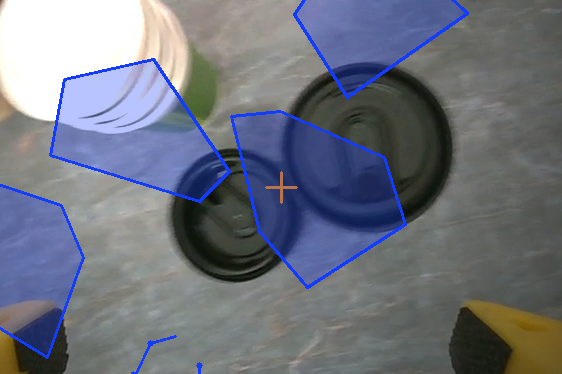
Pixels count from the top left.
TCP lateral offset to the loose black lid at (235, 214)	left by 0.6 inches
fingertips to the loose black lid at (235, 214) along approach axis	8.0 inches
